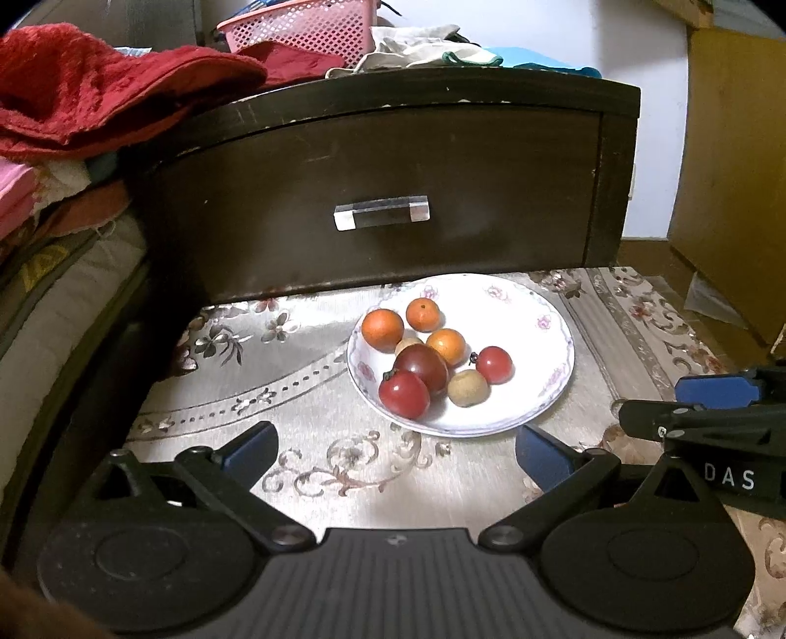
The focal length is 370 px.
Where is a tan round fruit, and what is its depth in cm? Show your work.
Position in the image: (468, 388)
Edges: (447, 395), (486, 382)
Span in the image = sqrt((486 - 447)^2 + (395 - 382)^2) = 41 px
Physical span: about 3.0 cm
Distance = focal length * physical span / span in the image = 370 * 3.0 / 41 = 27.1 cm
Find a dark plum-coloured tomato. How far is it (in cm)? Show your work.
Position in the image: (421, 365)
Edges: (402, 351), (447, 382)
Span in the image = sqrt((447 - 402)^2 + (382 - 351)^2) = 55 px
Physical span: about 3.9 cm
Distance = focal length * physical span / span in the image = 370 * 3.9 / 55 = 26.2 cm
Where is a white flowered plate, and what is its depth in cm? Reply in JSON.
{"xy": [545, 314], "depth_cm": 29.4}
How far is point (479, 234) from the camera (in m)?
0.35
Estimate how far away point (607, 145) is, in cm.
27.9
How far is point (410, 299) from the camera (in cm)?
33.9
